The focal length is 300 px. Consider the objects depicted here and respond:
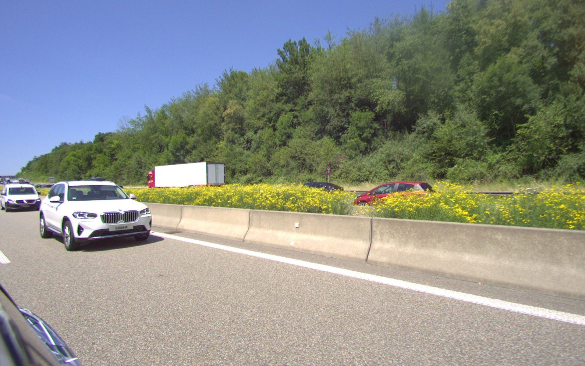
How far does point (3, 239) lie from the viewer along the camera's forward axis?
894 centimetres

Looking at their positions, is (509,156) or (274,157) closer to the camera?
(509,156)

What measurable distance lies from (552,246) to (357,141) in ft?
117

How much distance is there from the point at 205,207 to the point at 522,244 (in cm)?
780

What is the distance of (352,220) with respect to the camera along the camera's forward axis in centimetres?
602

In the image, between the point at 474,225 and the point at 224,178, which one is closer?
the point at 474,225

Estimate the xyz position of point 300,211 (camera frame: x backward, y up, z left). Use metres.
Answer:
(-7.62, -0.72, -0.32)

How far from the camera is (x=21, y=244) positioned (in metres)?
8.10

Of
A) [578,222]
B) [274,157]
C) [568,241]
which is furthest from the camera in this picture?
[274,157]

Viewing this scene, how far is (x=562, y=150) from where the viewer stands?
2563 centimetres

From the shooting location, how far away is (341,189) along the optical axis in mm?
7298

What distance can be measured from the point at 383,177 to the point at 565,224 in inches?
1197

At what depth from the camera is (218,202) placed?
9.99m

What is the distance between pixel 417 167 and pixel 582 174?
500 inches

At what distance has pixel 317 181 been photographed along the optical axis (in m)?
42.6

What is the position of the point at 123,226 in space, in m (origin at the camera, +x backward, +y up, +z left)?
(-8.82, -1.26, 4.77)

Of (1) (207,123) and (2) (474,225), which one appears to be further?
(1) (207,123)

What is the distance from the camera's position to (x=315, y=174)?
1713 inches

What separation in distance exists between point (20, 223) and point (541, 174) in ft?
117

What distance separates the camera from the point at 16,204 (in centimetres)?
2042

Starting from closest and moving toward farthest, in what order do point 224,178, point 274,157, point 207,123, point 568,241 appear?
point 568,241 < point 224,178 < point 274,157 < point 207,123

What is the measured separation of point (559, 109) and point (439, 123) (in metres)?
9.20

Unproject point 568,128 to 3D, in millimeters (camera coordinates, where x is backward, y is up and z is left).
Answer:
(-24786, 4225, -22899)
